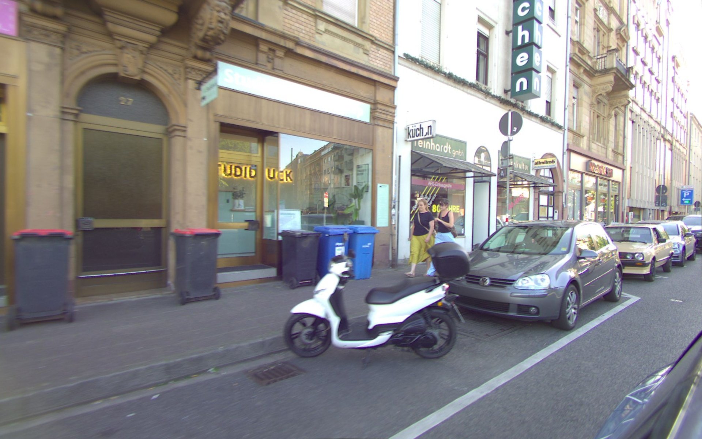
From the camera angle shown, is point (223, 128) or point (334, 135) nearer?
point (223, 128)

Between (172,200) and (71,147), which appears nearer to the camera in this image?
(71,147)

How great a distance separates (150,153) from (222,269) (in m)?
2.16

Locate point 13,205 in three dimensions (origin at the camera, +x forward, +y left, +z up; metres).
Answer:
(4.53, 4.16, 0.11)

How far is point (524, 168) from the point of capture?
13.9m

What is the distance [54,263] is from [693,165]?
2285 inches

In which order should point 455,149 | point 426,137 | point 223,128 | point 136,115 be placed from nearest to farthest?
point 136,115, point 223,128, point 426,137, point 455,149

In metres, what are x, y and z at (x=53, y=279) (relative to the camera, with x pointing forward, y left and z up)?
(4.27, 3.45, -0.73)

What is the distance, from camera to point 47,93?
4717 millimetres

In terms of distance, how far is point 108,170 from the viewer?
549 centimetres

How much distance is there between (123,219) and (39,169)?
1.24m

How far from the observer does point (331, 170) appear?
1060 cm

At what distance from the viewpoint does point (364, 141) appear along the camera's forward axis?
837 cm

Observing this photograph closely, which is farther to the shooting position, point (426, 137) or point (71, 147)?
point (426, 137)

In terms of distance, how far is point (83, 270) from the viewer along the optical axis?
5306 millimetres

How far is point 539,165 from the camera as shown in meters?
14.3

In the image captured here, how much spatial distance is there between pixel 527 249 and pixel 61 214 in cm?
669

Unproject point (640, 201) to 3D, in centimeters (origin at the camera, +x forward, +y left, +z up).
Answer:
(2557, -2071, 91)

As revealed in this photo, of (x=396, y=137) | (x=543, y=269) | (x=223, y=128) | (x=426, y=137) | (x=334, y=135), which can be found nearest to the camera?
(x=543, y=269)

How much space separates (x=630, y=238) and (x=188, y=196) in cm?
1084

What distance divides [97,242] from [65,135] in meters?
1.51

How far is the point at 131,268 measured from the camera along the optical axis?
572 cm

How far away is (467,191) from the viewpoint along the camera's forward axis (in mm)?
11294
